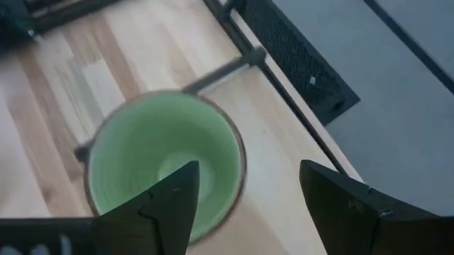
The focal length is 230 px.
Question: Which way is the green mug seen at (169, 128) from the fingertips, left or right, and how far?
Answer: It's 0.049 m to the left.

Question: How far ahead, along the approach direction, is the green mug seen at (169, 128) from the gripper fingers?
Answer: Approx. 0.046 m.

